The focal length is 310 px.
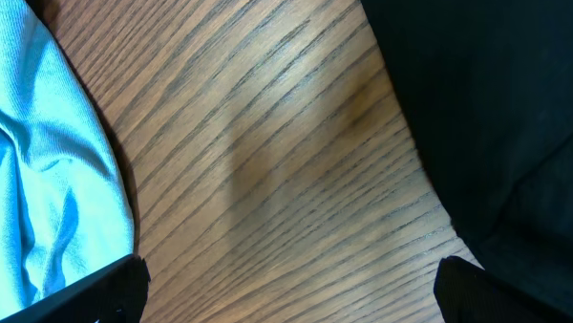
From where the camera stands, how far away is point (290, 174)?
15.7 cm

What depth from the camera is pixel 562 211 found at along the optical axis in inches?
5.40

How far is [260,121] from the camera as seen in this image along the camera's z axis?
0.151 m

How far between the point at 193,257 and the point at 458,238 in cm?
14.4

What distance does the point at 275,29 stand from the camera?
138 mm

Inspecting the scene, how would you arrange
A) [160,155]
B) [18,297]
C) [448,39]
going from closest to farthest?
[448,39]
[160,155]
[18,297]

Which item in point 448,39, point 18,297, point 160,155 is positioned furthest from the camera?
point 18,297

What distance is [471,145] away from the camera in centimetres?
13.8

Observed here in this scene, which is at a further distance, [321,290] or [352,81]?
[321,290]

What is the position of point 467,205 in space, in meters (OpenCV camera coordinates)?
(0.086, 0.021, 0.146)

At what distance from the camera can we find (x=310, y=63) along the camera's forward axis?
14.0 cm

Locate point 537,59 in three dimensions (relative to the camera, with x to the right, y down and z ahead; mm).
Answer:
(103, -42, 124)

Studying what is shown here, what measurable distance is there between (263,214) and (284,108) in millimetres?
58

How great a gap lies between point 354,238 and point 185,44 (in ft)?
0.419

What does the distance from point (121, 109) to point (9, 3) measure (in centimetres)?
6.8

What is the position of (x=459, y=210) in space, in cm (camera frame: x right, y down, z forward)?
(8.3, 2.4, 14.7)

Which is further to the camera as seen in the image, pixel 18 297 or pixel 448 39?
pixel 18 297

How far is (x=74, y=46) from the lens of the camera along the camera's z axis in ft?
0.508

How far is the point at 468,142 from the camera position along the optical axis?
13.8cm

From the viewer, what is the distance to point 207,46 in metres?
0.145

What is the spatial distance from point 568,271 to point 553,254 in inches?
0.40

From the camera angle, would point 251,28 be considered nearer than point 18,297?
Yes

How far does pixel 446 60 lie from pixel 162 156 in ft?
0.473
